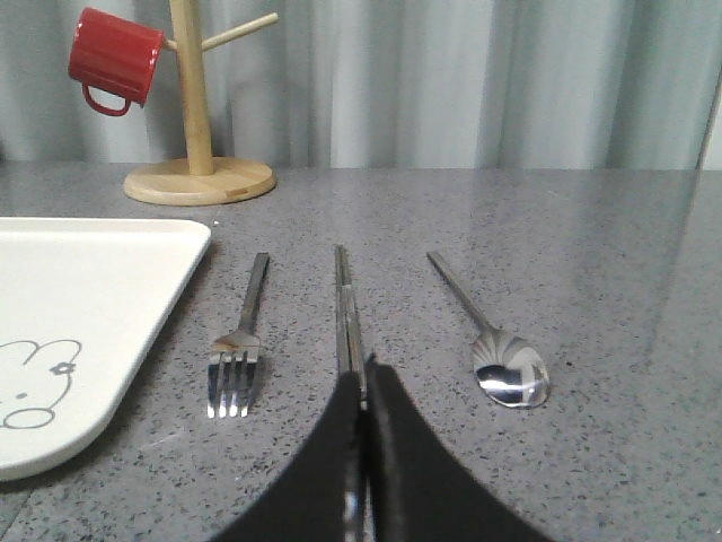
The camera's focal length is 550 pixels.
As for the point at x=457, y=45 and the point at x=549, y=302, the farther away is the point at x=457, y=45.
As far as I can tell, the point at x=402, y=455 is 3.1 inches from the camera.
From the camera's viewpoint, the farther of the point at x=700, y=455 and the point at x=251, y=298 is the point at x=251, y=298.
The range from the camera to the point at x=41, y=269 is 15.1 inches.
The distance from the point at x=41, y=269 to the point at x=251, y=298 is 6.0 inches.
The point at x=282, y=314 sits 13.3 inches from the camera.
